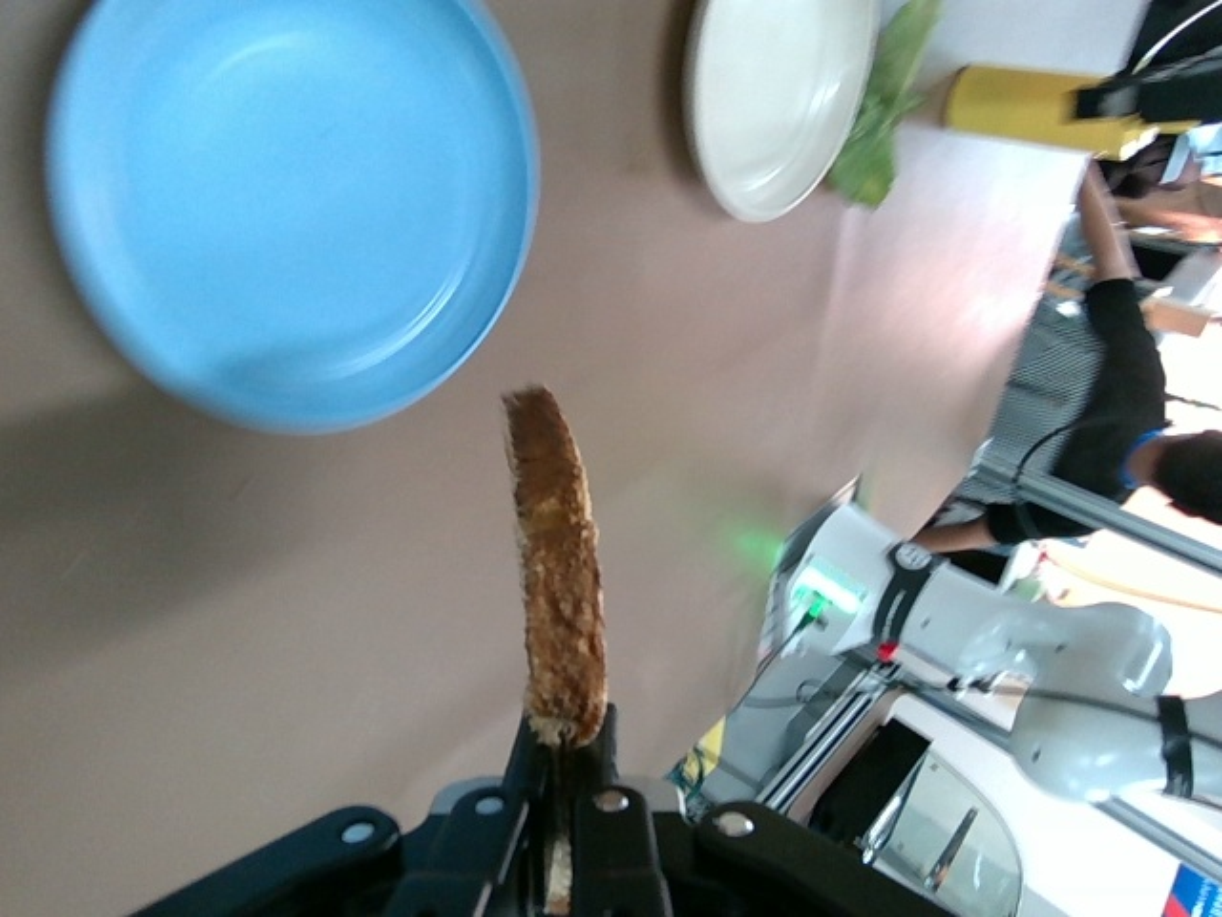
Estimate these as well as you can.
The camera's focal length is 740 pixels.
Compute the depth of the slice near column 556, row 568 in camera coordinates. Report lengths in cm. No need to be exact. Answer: 14
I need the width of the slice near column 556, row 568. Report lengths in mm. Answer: 15
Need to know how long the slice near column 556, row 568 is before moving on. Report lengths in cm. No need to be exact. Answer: 7
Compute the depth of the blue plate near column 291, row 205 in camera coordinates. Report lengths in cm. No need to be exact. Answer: 31
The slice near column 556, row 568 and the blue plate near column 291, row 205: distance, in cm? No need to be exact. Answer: 25
